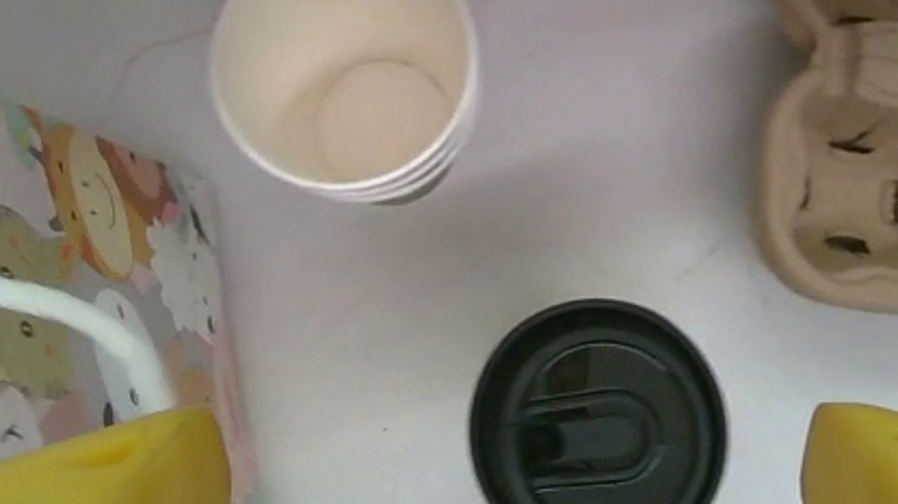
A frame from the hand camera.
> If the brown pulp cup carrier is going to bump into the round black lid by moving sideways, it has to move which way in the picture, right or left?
Left
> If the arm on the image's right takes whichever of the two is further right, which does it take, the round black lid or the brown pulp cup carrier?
The brown pulp cup carrier
